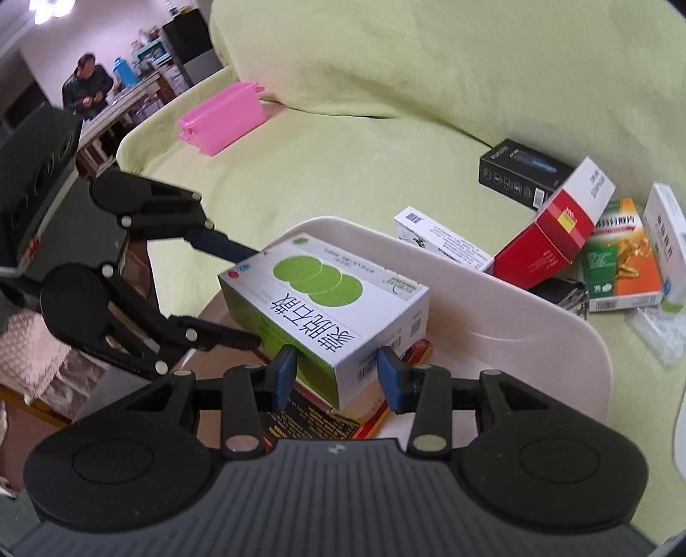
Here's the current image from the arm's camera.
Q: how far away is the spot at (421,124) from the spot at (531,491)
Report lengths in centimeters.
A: 62.5 centimetres
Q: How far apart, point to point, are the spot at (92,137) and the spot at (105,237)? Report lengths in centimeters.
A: 246.8 centimetres
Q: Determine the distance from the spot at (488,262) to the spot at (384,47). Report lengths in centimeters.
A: 42.8 centimetres
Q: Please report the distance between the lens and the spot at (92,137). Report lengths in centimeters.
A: 168.4 centimetres
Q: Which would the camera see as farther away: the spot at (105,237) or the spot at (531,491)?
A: The spot at (105,237)
